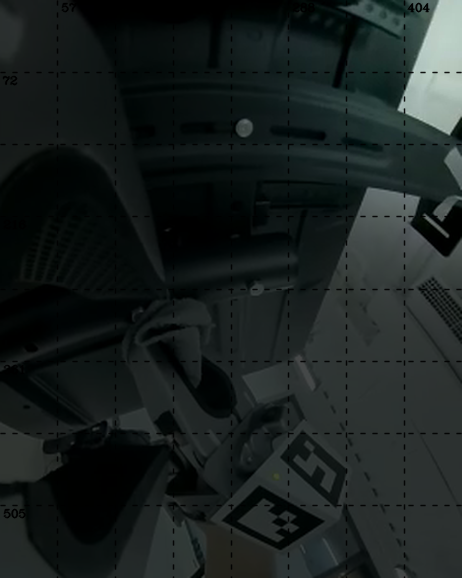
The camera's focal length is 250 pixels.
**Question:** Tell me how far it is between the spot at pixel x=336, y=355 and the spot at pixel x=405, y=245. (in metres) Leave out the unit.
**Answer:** 1.61

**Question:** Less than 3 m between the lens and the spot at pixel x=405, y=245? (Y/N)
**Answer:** Y.

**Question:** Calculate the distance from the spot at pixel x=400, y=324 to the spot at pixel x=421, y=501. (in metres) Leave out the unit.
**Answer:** 1.86

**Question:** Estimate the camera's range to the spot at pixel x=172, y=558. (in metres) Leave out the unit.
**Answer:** 1.84

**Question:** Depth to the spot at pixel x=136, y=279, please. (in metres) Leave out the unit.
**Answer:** 0.09

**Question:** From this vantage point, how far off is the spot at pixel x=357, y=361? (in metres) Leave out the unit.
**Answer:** 2.28

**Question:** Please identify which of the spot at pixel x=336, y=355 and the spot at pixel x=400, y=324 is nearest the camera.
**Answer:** spot at pixel x=400, y=324

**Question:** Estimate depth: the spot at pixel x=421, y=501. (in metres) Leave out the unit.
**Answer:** 1.30

